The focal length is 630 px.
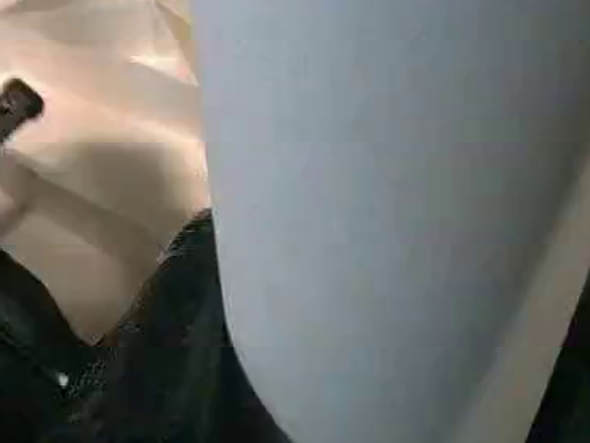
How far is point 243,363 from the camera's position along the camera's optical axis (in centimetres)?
7.2

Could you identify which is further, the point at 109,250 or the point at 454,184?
the point at 109,250

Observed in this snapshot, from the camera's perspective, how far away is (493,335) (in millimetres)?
61

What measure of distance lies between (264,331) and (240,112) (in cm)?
2.4

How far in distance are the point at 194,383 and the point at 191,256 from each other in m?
0.018

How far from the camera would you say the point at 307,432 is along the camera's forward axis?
0.071 meters

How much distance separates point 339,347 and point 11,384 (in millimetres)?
194

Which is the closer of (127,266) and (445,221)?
(445,221)

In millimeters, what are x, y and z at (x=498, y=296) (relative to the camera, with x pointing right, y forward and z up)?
(19, 58, -7)

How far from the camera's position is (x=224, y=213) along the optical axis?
6.2 cm

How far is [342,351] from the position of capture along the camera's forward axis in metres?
0.061

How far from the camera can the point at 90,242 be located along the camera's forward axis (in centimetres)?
28.7

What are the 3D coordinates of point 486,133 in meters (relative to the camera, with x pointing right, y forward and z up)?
(0.014, 0.047, 0.007)

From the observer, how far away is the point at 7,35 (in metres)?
0.375

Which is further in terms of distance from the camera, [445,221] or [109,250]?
[109,250]

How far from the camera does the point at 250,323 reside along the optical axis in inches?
2.64

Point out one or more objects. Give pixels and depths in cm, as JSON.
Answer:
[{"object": "leg", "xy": [450, 131], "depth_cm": 4.6}]
